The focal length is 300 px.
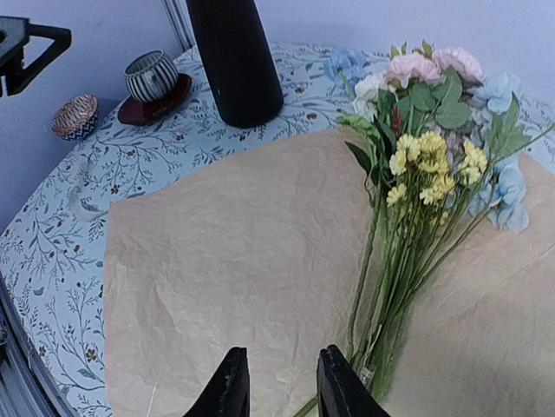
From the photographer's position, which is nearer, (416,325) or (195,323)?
(416,325)

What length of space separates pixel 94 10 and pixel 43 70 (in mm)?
172

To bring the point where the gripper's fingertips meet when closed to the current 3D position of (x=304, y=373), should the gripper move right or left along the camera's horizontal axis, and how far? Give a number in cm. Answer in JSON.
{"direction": "right", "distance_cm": 2.0}

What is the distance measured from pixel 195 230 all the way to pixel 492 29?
1.735 feet

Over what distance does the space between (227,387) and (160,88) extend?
0.49 meters

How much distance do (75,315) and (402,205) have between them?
0.38m

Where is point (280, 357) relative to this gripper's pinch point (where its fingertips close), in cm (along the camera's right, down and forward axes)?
(0.0, 7.3, 13.1)

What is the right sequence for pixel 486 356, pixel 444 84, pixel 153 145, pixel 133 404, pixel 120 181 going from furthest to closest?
1. pixel 153 145
2. pixel 120 181
3. pixel 444 84
4. pixel 133 404
5. pixel 486 356

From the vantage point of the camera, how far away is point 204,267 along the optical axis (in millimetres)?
289

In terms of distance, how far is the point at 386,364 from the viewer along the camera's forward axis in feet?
0.65

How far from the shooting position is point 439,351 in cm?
19.9

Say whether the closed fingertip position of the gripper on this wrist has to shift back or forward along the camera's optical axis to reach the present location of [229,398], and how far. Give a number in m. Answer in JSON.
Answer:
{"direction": "back", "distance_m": 0.031}

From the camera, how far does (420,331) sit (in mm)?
212

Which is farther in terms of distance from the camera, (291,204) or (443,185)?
(291,204)

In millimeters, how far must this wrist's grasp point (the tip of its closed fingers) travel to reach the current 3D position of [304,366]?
147

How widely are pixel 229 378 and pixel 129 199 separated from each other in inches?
13.83

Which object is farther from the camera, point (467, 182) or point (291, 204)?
point (291, 204)

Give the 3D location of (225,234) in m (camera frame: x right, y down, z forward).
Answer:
(-0.056, 0.030, 0.308)

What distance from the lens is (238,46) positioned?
0.31 meters

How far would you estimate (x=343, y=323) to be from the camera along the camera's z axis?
0.23m

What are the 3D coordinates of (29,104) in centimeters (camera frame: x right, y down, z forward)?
(-51.0, -20.9, 43.0)

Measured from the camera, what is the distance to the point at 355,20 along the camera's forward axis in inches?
17.98

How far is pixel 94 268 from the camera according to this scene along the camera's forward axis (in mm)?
315

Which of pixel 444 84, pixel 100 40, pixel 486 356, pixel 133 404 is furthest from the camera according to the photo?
pixel 100 40

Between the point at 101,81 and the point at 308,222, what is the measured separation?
59.5cm

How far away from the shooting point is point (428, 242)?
0.23 meters

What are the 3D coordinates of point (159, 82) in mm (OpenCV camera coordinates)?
(-209, -217, 456)
